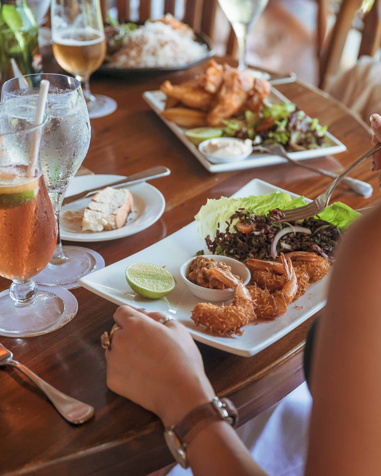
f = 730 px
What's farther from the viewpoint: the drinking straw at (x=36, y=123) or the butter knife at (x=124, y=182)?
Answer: The butter knife.
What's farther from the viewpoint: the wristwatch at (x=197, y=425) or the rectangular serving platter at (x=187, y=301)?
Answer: The rectangular serving platter.
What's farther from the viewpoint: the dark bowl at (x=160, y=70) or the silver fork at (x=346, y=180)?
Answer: The dark bowl.
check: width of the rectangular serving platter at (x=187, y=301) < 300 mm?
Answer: Yes.
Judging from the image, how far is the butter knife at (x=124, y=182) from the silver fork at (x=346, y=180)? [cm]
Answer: Approximately 31.1 cm.
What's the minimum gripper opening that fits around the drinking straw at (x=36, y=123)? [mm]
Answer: Approximately 8 mm.
